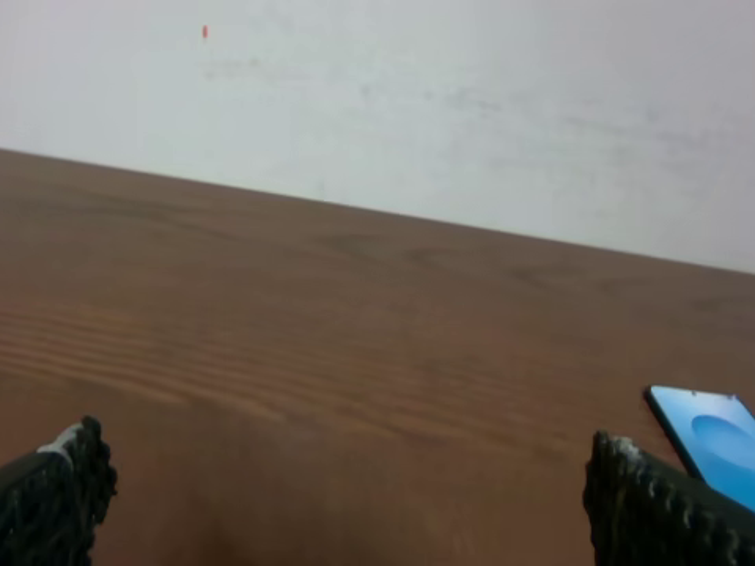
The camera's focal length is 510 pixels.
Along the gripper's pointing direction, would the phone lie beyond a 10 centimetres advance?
Yes.

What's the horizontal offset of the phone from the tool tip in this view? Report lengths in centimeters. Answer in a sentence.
It comes to 25.3 centimetres to the right.

